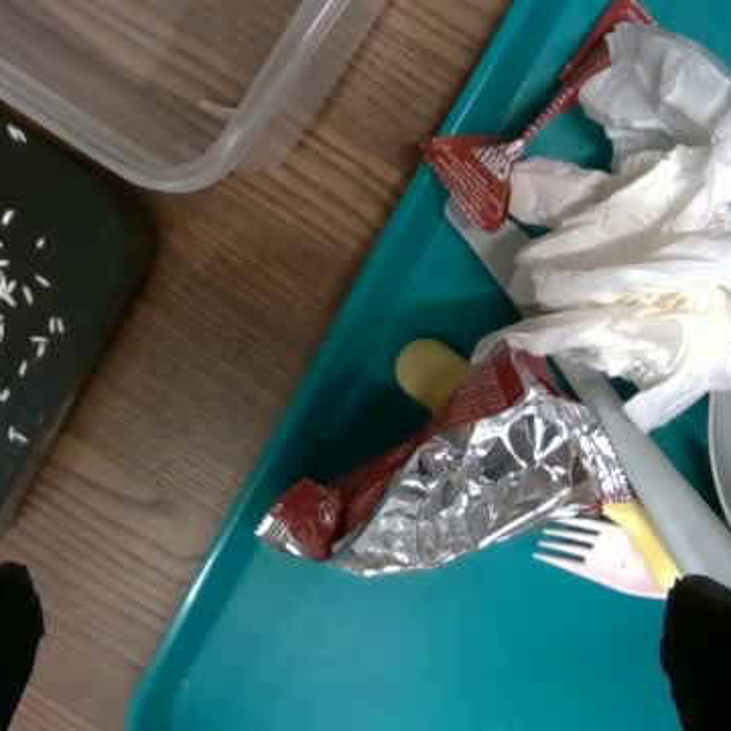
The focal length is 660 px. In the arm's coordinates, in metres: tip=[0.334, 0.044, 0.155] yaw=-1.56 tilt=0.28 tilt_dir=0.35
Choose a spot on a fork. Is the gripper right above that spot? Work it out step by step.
Fork: pixel (591, 551)
Going straight down, the gripper lands at: (392, 380)
Offset right in the image ~ 0.077 m
Offset up in the image ~ -0.063 m
Image right, in the arm's axes = (cos(yaw), sin(yaw)) = (cos(-1.56), sin(-1.56)) = (0.011, -1.000)
Image up, in the arm's axes = (-sin(yaw), cos(yaw)) = (1.000, 0.011)
Move = offset right * image right + offset up * image up = 0.077 * (0.011, -1.000) + (-0.063) * (1.000, 0.011) = (-0.062, -0.078) m
Goal = tip + move = (0.334, 0.044) + (-0.062, -0.078) = (0.272, -0.034) m
Length of the move = sqrt((-0.062)**2 + (-0.078)**2) = 0.100 m
Lined up (within 0.02 m)? 0.100 >= 0.02, so no
